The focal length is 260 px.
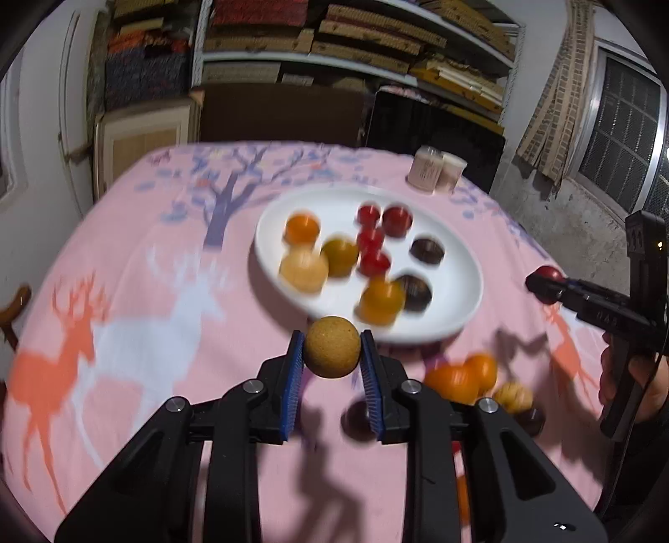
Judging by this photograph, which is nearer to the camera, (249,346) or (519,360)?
(249,346)

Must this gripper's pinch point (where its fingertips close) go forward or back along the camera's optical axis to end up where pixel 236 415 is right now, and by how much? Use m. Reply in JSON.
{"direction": "back", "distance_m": 0.070}

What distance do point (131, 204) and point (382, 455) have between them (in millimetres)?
434

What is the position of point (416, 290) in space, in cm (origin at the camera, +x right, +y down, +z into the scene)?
(8.0, 1.4, 23.1)

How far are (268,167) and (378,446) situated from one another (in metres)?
0.477

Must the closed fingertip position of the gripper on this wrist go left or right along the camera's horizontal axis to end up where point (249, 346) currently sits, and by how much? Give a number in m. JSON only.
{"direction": "left", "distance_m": 0.064}

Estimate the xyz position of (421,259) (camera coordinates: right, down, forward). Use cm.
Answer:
(10.9, -1.9, 29.6)

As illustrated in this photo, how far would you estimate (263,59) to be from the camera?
0.903m

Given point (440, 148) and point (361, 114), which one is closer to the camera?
point (361, 114)

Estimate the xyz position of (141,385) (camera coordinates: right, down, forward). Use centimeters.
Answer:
(-14.1, 8.2, 14.0)

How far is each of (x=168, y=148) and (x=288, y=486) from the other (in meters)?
0.677

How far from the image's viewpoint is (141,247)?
23.0cm

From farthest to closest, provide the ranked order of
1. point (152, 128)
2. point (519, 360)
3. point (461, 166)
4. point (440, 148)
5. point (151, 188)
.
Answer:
point (440, 148), point (152, 128), point (461, 166), point (151, 188), point (519, 360)

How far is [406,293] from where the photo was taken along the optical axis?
22.8cm

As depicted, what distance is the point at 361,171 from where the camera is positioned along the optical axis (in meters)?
0.514

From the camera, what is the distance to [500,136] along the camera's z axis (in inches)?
49.61

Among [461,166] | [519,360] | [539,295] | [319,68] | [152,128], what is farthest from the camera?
[319,68]

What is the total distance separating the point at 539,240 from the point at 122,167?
2.455 metres

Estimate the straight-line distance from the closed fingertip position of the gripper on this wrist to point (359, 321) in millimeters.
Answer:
88

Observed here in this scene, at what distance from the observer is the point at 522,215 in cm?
134.5

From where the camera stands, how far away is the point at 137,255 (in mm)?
218

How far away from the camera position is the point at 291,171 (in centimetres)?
45.9

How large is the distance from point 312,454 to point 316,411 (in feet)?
0.109

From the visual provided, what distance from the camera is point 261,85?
97.3 cm

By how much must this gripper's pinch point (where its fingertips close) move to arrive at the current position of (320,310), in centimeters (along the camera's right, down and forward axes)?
(-0.8, -0.9, 5.7)

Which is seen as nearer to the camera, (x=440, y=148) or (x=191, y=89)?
(x=191, y=89)

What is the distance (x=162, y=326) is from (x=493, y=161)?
6.380 feet
